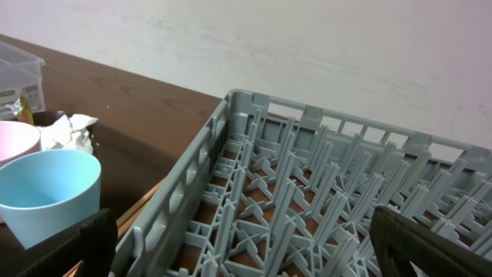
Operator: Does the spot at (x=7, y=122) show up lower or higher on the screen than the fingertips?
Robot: Higher
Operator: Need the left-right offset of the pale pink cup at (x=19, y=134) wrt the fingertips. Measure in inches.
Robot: 9.1 inches left
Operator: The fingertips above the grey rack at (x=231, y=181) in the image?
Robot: No
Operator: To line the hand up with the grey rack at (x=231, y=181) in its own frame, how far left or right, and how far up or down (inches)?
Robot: 0.7 inches left / 5.2 inches down
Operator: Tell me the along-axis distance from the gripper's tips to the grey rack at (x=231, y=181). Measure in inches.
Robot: Around 8.7 inches
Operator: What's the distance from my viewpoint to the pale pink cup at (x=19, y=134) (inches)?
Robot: Around 10.0 inches
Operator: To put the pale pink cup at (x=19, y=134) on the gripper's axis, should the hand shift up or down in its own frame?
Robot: Down
